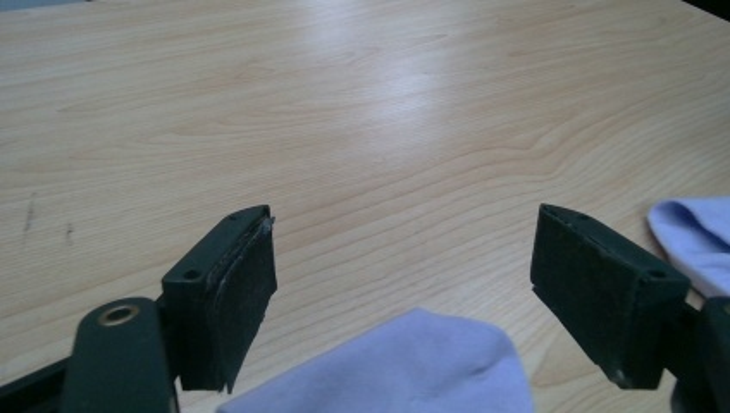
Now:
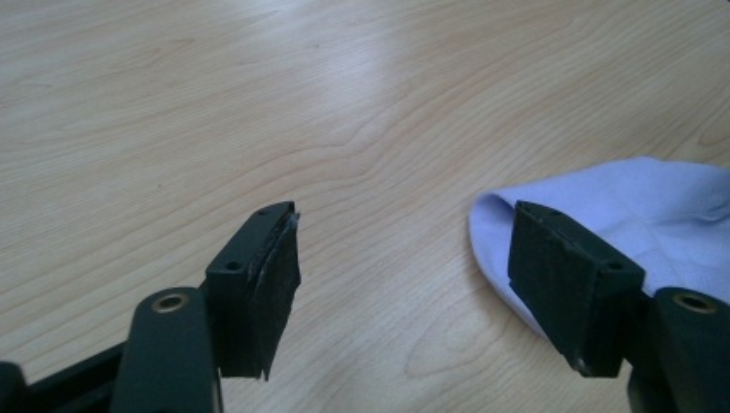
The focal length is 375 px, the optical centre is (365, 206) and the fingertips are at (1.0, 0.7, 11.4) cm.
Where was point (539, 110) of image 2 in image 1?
[690, 144]
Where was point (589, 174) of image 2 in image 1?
out of view
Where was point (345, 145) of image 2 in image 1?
[529, 149]
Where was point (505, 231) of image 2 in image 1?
[680, 233]
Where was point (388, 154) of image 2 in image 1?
[566, 161]
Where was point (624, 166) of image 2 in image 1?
out of view
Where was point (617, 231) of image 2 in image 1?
out of view
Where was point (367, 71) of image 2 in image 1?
[532, 94]
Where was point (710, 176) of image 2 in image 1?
out of view
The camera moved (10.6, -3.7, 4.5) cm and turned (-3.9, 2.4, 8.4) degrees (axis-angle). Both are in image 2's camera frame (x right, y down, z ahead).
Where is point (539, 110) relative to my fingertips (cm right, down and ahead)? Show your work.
Match in image 1: (690, 144)
Lens distortion: small
Without the rotation = (690, 144) rotated by (3.9, -2.4, -8.4) degrees = (655, 75)
Shift in x = 655 - 539 = 116 px
Pixels from centre = 655 - 365 = 290 px
Depth = (focal length * move right - pixels from centre * move ahead) / shift = (375 * 10.6 - 290 * 4.5) / 116 = (3975 - 1305) / 116 = 2670 / 116 = 23.0 cm
Right of the camera = (x - centre x) * depth / focal length = (539 - 365) * 23.0 / 375 = 10.7 cm
Down from the camera = (y - centre y) * depth / focal length = (110 - 206) * 23.0 / 375 = -5.9 cm
From the fingertips = (right, down, depth) - fingertips = (10.7, -5.9, 23.0) - (1.0, 0.7, 11.4) = (9.7, -6.6, 11.6) cm
Between the fingers? no
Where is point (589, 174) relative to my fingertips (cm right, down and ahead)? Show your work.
Match in image 1: out of view, so can't triangulate
Depth ≈ 18.8 cm
Right of the camera = (x - centre x) * depth / focal length = (589 - 365) * 18.8 / 375 = 11.2 cm
Down from the camera = (y - centre y) * depth / focal length = (174 - 206) * 18.8 / 375 = -1.6 cm
From the fingertips = (right, down, depth) - fingertips = (11.2, -1.6, 18.8) - (1.0, 0.7, 11.4) = (10.2, -2.3, 7.4) cm
Between the fingers? no
